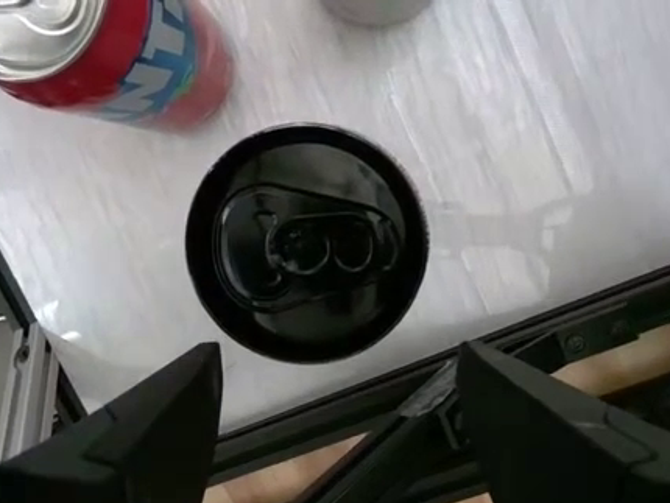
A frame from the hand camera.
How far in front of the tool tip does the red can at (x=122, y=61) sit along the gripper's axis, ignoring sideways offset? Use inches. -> about 3 inches
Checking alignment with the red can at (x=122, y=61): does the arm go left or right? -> left
